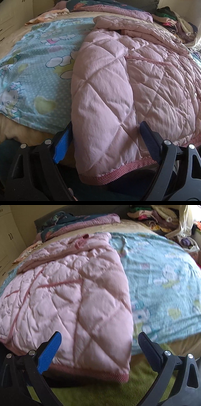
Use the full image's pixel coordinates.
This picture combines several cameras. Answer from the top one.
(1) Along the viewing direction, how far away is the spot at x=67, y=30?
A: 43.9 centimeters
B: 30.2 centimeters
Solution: B
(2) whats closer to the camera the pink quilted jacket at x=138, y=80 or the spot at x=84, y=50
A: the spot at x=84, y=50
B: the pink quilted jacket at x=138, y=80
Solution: B
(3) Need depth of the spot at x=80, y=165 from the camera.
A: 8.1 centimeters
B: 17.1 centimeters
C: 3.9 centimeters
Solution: A
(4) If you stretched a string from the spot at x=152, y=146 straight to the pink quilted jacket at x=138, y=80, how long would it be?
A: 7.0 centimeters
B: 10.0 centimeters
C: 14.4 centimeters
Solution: B
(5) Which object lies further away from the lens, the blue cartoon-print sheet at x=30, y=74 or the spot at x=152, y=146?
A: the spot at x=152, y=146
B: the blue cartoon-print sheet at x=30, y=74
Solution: B
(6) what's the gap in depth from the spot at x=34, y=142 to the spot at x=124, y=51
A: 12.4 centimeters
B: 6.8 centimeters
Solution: B
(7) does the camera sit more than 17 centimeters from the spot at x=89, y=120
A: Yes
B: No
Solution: B
